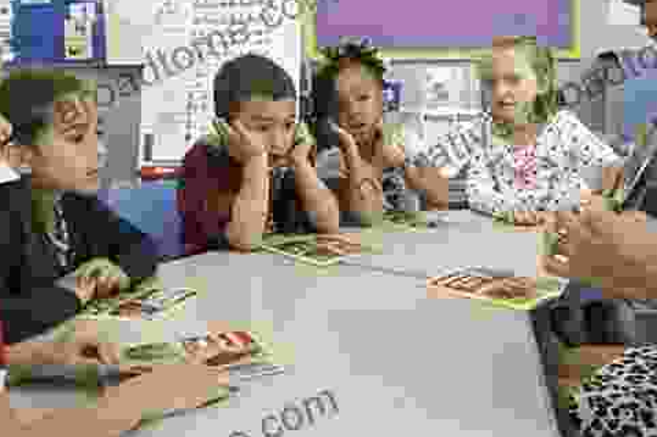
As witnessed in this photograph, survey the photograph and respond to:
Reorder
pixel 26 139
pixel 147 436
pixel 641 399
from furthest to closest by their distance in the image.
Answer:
1. pixel 26 139
2. pixel 641 399
3. pixel 147 436

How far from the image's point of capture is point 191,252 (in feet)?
6.16

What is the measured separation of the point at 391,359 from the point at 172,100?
197cm

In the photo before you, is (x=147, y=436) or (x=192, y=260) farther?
(x=192, y=260)

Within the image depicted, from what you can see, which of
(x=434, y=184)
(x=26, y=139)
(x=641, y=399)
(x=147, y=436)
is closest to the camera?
(x=147, y=436)

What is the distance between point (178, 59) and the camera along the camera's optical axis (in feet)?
9.22

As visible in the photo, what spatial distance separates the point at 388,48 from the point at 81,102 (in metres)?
1.65

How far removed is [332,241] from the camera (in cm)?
180

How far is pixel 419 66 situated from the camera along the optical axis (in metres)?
3.02

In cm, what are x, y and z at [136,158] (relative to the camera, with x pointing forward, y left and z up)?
(289, 69, 22)

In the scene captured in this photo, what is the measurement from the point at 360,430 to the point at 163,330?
1.49ft

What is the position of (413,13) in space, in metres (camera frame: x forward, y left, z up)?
(2.99, -0.32, 0.78)

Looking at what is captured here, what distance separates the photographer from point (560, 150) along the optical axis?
7.94 ft

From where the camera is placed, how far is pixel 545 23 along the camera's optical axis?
2990mm

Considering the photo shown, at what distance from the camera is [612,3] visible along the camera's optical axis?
117 inches

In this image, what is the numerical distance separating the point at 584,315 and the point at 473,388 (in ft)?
4.20

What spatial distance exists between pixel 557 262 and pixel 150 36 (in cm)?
195

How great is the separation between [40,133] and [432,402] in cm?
95

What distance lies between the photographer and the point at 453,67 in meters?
3.00

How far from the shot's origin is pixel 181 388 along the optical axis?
36.1 inches

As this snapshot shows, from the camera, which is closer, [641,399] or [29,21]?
[641,399]

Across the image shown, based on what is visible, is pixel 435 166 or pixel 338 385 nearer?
pixel 338 385

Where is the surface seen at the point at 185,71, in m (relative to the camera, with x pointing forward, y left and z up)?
(2.82, 0.50, 0.52)
